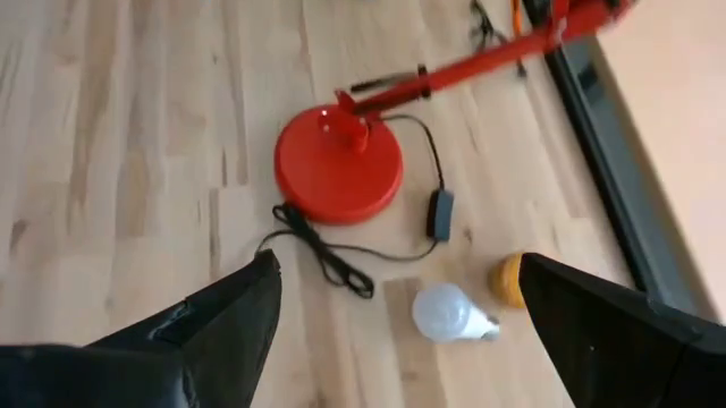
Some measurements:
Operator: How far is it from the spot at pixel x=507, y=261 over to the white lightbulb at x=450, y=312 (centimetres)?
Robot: 9.7 cm
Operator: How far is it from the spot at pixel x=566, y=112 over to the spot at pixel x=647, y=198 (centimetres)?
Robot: 19.0 cm
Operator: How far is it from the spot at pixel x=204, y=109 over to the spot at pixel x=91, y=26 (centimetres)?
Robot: 18.1 cm
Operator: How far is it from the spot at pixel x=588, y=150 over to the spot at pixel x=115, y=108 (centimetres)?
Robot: 60.6 cm
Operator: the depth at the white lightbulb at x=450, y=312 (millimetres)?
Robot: 357 mm
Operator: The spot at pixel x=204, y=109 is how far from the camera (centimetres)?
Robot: 43.4 cm
